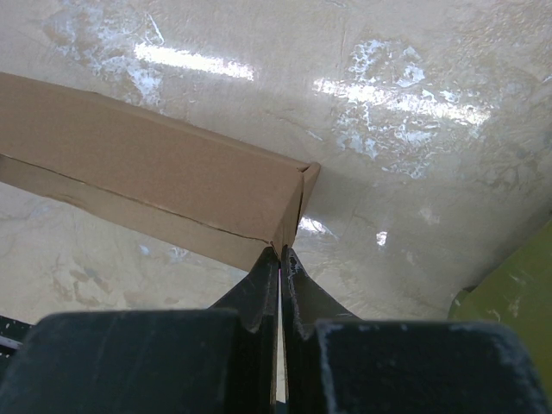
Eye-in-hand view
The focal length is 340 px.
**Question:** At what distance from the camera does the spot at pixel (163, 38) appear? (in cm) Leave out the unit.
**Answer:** 23.9

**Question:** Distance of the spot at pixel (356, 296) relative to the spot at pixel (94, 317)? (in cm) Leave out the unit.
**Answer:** 24.3

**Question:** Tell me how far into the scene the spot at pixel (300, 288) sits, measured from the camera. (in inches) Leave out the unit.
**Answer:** 3.7

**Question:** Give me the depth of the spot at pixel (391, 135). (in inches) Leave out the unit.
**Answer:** 9.0

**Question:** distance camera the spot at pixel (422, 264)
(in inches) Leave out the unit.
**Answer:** 9.6

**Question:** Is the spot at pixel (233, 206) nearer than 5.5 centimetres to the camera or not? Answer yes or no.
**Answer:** no

